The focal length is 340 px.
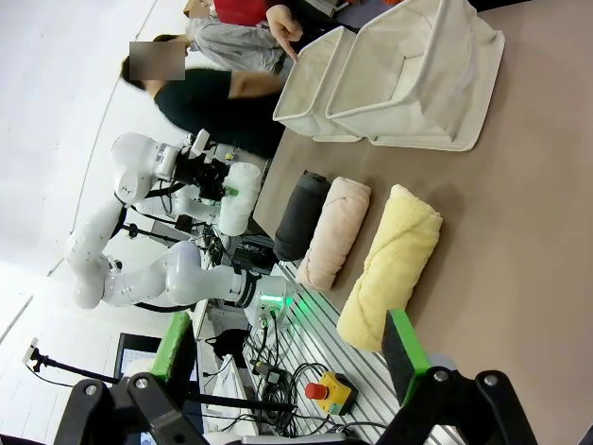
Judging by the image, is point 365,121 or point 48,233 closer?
point 365,121

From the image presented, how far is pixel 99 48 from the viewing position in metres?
3.726

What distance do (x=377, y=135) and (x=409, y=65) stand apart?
187mm

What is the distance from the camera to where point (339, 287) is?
2.065 ft

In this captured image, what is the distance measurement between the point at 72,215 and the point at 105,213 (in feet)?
14.529

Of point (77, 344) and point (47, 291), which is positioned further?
point (47, 291)

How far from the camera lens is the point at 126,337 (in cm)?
129.8

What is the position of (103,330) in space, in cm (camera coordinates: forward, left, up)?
(350.8, 230.4, -127.0)

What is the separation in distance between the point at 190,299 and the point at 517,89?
975mm

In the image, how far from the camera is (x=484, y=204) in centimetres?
39.3

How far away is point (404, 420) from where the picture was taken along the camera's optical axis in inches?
3.06

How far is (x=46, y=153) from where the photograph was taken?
3.903 metres

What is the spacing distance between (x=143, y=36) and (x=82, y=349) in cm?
400.7

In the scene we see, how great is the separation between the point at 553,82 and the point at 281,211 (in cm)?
80.2

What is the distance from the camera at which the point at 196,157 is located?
0.812 metres

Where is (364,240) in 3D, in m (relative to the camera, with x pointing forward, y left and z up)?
(0.607, -0.123, -0.032)

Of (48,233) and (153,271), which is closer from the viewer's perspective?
(153,271)

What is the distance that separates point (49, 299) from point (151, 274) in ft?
12.776

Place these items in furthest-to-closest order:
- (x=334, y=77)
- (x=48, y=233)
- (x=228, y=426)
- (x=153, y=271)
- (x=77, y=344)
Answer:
(x=48, y=233)
(x=77, y=344)
(x=228, y=426)
(x=153, y=271)
(x=334, y=77)

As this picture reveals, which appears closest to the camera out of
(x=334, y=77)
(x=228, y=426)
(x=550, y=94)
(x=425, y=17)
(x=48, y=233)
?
(x=550, y=94)

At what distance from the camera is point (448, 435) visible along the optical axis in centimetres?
45.0

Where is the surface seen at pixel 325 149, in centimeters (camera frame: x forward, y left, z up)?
(88.1, -7.5, 19.0)

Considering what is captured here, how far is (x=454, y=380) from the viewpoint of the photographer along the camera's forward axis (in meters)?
0.092
